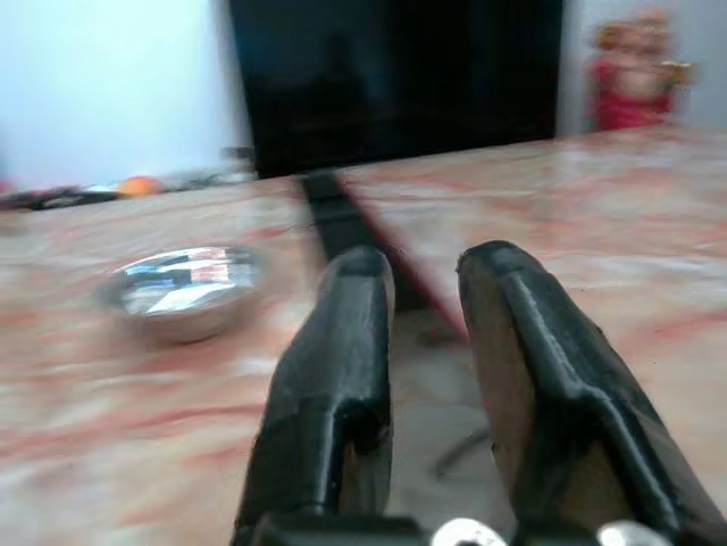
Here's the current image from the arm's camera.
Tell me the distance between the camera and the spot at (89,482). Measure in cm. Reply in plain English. The spot at (89,482) sits 25.3 cm from the camera.
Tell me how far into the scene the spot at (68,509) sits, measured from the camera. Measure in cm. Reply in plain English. The spot at (68,509) appears at a camera distance of 23.8 cm.
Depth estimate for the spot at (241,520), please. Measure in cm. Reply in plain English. From the lens, the spot at (241,520) is about 6.3 cm away.
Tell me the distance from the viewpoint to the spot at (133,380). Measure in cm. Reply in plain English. The depth of the spot at (133,380) is 33.4 cm.
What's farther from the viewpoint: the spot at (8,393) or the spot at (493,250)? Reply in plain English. Measured from the camera, the farther of the spot at (8,393) and the spot at (493,250) is the spot at (8,393).
